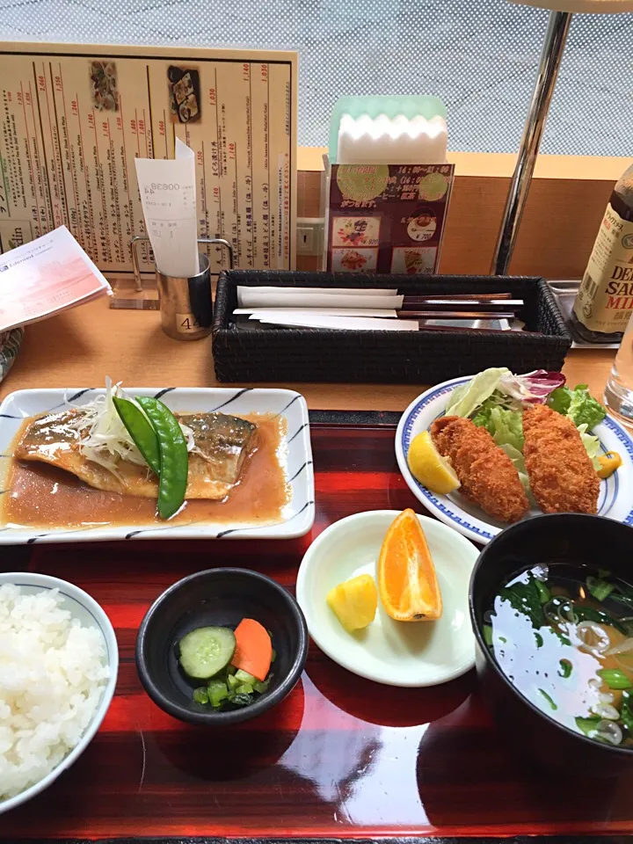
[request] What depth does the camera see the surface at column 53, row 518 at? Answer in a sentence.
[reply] The surface at column 53, row 518 lies at roughly 0.627 m from the camera.
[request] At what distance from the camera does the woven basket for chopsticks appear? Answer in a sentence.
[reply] The distance from the camera to the woven basket for chopsticks is 0.728 m.
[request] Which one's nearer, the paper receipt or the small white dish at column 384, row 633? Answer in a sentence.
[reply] Depth-wise, of the paper receipt and the small white dish at column 384, row 633, the nearer is the small white dish.
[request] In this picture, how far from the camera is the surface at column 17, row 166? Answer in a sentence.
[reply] From the look of it, the surface at column 17, row 166 is 0.791 m from the camera.
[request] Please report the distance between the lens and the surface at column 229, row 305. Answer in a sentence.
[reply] The surface at column 229, row 305 is at a depth of 0.756 m.
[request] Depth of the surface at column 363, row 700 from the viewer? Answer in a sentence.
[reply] The depth of the surface at column 363, row 700 is 0.548 m.
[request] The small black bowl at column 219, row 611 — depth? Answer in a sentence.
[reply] Seen from the camera, the small black bowl at column 219, row 611 lies at a depth of 0.564 m.
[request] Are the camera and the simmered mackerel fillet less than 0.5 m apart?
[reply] No.
